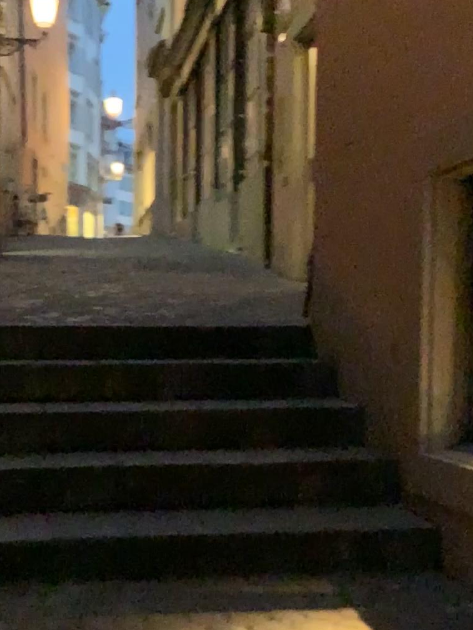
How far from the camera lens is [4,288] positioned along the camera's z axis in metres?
4.89

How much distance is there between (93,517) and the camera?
322 centimetres

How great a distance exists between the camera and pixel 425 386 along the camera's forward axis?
3463 millimetres

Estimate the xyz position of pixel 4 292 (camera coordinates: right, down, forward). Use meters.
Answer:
(-1.14, -0.11, 4.83)

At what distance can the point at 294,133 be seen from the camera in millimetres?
4770

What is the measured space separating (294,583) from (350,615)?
0.91ft

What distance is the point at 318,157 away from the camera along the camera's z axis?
4.37 meters

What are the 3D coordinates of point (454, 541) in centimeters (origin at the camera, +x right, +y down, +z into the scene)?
(66, 69, 309)

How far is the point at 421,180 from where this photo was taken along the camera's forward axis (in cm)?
341

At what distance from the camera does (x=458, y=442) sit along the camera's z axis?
3.27 metres

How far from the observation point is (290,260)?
4973mm

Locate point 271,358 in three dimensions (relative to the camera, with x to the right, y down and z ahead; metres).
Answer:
(0.15, 0.19, 4.39)

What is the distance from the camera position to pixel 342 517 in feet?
11.3
